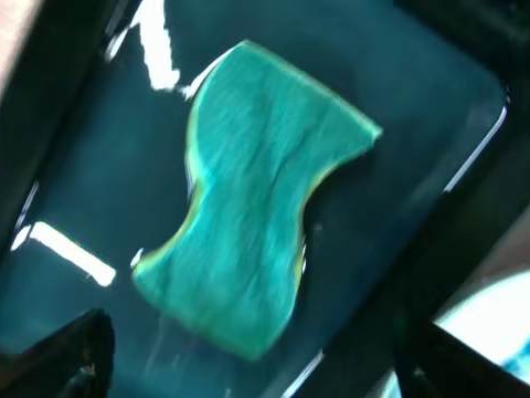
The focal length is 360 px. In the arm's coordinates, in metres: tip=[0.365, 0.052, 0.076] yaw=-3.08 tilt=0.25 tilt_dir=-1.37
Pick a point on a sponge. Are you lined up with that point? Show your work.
Sponge: pixel (252, 189)
Spot straight below the gripper: (254, 255)
Error right in the image ≈ -0.001 m
Error up in the image ≈ 0.028 m
Image right, in the arm's axes = (cos(yaw), sin(yaw)) = (cos(-3.08), sin(-3.08)) = (-0.998, -0.062)
Image up, in the arm's axes = (-sin(yaw), cos(yaw)) = (0.062, -0.998)
Move = error right * image right + error up * image up = -0.001 * (-0.998, -0.062) + 0.028 * (0.062, -0.998) = (0.003, -0.028) m
Goal = tip + move = (0.365, 0.052) + (0.003, -0.028) = (0.368, 0.024) m
Distance to move = sqrt(0.003^2 + (-0.028)^2) = 0.028 m
Lined up (within 0.02 m)? 0.028 >= 0.02, so no
